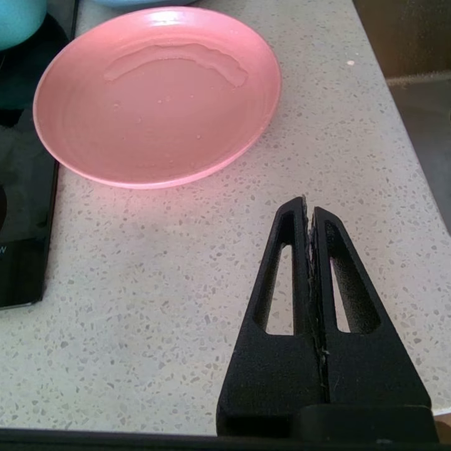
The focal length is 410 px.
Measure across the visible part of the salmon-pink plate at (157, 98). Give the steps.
Real span ≈ 19.9 cm
Edges: (34, 123), (281, 73)
Apparent span = √((281 - 34)² + (123 - 73)²) = 252 px
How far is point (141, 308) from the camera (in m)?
0.275
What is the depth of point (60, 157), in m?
0.303
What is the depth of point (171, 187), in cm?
31.4
